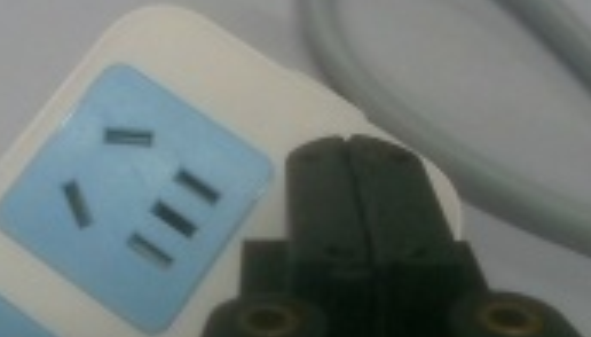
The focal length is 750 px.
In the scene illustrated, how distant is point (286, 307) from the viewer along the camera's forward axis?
0.075 meters

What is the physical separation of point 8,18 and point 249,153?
7.0cm

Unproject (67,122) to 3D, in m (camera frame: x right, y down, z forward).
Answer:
(-0.038, -0.008, 0.122)

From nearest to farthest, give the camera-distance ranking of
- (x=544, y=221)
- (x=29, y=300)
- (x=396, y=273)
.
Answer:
(x=396, y=273), (x=29, y=300), (x=544, y=221)

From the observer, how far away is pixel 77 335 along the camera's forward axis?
0.114 metres

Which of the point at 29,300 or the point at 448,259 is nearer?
the point at 448,259

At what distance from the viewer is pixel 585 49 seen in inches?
6.17

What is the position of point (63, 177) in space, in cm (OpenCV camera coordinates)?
(-3.7, 0.1, 12.0)

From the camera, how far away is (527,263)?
15.0 cm

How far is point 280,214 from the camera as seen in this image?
0.393ft

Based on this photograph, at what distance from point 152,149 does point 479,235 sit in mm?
69

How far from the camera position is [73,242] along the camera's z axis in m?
0.117

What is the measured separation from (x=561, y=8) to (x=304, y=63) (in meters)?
0.056

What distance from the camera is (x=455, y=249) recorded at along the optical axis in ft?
0.271

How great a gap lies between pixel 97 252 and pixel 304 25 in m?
0.070

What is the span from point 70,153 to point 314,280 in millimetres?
58

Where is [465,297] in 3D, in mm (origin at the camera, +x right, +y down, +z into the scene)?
(17, 13, 77)

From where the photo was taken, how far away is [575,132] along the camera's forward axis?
0.515ft

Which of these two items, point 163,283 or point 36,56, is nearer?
point 163,283

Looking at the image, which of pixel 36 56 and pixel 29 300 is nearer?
pixel 29 300

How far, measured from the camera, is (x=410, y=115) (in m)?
0.151

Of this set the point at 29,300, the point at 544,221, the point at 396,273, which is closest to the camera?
the point at 396,273
